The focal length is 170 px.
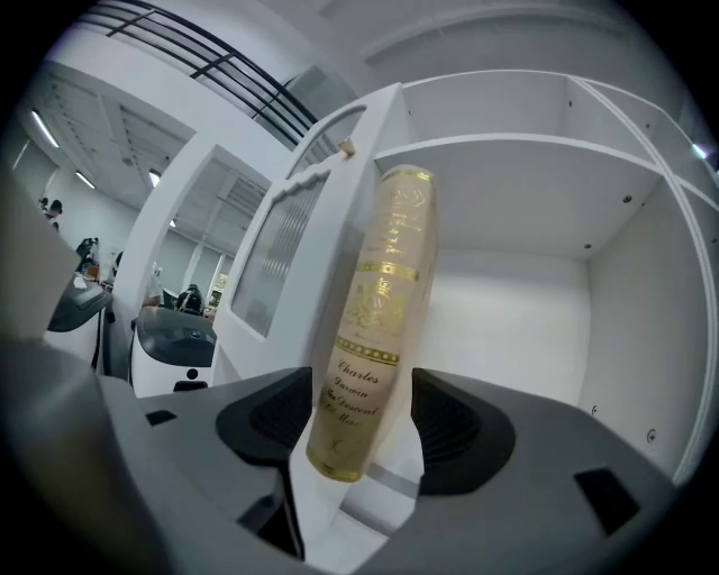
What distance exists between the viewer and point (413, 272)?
0.311 ft

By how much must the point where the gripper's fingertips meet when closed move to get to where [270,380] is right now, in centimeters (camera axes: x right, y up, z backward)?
(-3.4, 0.9, 3.8)

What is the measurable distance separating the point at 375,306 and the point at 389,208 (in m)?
0.063

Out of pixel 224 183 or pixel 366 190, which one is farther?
pixel 224 183

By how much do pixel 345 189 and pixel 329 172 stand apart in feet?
0.234

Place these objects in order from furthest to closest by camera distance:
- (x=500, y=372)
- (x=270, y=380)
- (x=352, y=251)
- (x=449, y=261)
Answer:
(x=449, y=261) → (x=500, y=372) → (x=352, y=251) → (x=270, y=380)

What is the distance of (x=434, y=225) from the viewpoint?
0.109 meters

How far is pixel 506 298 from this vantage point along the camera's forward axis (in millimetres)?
265

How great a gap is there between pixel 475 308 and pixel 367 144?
0.338m

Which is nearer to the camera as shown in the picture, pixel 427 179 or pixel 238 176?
pixel 427 179

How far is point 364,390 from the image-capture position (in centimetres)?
8.1

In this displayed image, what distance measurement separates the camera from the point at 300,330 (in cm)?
14.8

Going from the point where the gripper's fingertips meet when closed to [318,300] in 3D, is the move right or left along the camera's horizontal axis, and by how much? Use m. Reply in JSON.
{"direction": "left", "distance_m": 0.029}

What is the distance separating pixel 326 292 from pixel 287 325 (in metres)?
0.054

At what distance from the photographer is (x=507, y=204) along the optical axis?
0.611 ft

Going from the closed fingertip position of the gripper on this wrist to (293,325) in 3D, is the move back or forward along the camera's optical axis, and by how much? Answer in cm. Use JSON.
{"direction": "forward", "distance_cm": 4.9}

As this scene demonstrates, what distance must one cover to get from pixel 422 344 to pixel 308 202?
0.332m

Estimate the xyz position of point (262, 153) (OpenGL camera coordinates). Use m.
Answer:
(-0.933, 1.293, -1.271)

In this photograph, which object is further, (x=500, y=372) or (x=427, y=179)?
(x=500, y=372)

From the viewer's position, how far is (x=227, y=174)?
1.418 meters

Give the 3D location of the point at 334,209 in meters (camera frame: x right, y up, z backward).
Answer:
(-0.027, 0.086, -0.180)

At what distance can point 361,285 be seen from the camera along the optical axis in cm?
9.8

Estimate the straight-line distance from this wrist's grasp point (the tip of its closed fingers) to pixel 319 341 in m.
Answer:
0.052

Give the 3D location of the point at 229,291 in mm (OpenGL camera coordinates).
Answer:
(-258, -11, -294)

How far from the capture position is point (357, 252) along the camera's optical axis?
18.5 centimetres

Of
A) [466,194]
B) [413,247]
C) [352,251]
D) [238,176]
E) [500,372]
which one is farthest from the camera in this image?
[238,176]

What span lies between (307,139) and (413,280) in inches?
20.75
